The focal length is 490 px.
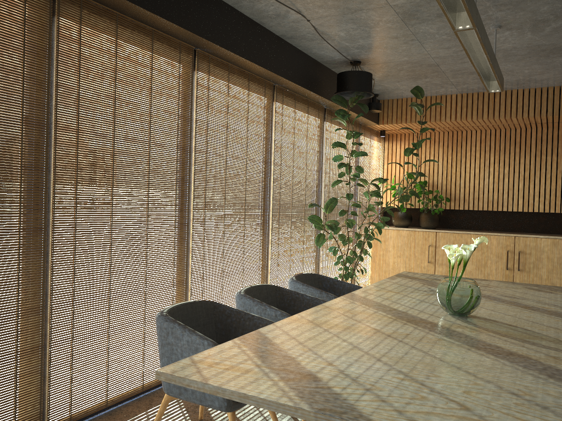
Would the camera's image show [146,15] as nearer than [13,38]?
No

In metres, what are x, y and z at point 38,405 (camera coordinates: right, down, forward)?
(-1.62, 1.30, 3.25)

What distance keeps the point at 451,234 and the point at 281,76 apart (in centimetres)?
454

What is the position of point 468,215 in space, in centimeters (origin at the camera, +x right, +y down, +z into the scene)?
(345, 9, 897)

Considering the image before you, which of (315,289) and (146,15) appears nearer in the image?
(146,15)

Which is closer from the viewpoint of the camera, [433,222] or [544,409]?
[544,409]

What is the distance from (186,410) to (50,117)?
241cm

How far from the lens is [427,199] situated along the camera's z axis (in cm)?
863

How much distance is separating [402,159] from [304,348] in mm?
7453

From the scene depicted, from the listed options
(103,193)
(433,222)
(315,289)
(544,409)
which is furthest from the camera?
(433,222)

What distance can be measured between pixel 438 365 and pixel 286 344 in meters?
0.75

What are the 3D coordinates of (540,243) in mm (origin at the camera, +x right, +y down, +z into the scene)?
(4093, 524, 7681)

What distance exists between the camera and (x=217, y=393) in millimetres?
1911

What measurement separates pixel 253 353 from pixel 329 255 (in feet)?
16.8

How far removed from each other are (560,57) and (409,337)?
15.6ft

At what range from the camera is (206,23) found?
4.26m

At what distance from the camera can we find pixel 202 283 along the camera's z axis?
473 centimetres

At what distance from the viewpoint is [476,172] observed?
8.71m

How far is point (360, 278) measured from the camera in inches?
340

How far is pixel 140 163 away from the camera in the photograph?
13.0ft

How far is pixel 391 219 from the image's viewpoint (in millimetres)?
9676

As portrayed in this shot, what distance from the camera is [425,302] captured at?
3.72 m

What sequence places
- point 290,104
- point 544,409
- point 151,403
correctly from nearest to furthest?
point 544,409 < point 151,403 < point 290,104
